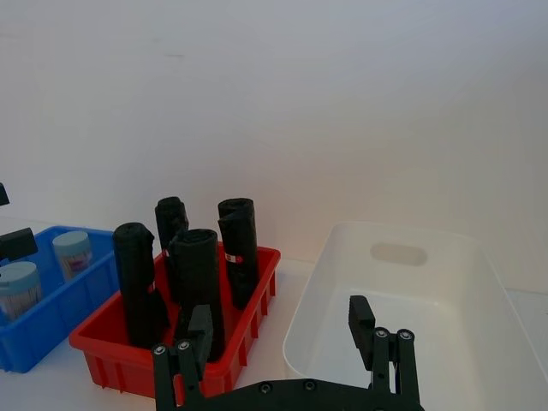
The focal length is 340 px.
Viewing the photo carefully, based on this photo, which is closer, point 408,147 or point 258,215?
point 408,147

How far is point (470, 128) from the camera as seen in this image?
46.3cm

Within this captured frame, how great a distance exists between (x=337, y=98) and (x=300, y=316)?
0.323m

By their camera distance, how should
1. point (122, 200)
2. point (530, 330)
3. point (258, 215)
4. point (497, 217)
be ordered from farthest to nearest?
point (122, 200), point (258, 215), point (497, 217), point (530, 330)

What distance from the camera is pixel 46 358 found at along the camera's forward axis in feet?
1.350

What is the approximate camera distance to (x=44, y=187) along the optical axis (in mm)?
731

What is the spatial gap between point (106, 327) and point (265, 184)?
1.047ft

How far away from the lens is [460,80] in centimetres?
44.6

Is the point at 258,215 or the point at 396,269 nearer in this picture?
the point at 396,269

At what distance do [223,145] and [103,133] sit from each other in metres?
0.245

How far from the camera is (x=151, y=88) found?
57.3cm

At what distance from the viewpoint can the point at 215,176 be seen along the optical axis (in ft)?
1.981

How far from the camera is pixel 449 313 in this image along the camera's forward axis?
0.461 m

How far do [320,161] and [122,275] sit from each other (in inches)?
13.03

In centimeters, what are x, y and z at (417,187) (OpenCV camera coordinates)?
(22.1, -2.9, 51.4)

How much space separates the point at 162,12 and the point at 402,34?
36.0 centimetres

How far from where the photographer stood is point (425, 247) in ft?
1.553

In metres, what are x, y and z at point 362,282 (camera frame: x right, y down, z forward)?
(0.137, 0.116, 0.513)

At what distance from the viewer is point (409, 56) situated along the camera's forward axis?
0.452 m

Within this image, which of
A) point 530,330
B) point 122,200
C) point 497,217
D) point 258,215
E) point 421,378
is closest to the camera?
point 421,378

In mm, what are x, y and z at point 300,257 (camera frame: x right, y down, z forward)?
(50, 94, 619)

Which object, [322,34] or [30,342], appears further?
[322,34]

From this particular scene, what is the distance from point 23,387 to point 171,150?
1.295ft
